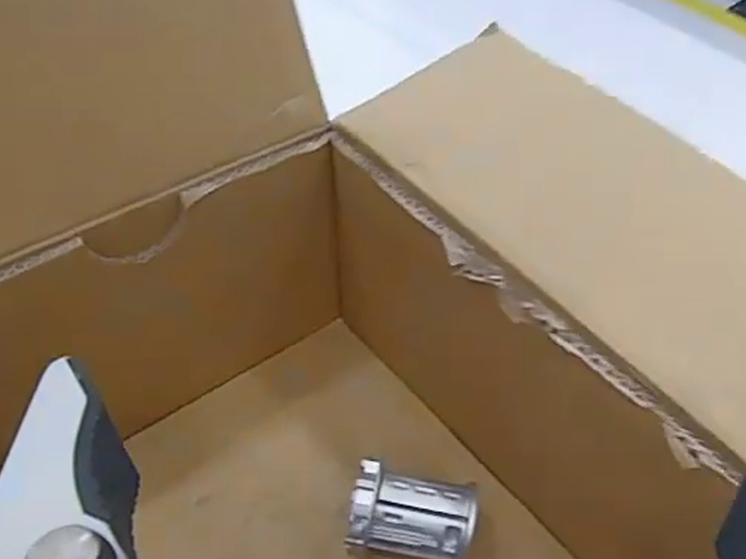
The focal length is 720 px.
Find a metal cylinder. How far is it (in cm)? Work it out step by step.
Pixel: (402, 516)
Endpoints: (350, 500), (474, 531)
Size in the image = √((474 − 350)² + (531 − 500)²) = 128 px
Actual size ≈ 6.5 cm
Depth = focal length × actual size ÷ size in the image = 720 × 6.5 ÷ 128 = 36.6 cm
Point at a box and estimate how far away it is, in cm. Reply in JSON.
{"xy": [54, 137], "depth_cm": 30.6}
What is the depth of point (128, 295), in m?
0.363
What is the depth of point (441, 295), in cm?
38.2
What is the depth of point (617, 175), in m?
0.356
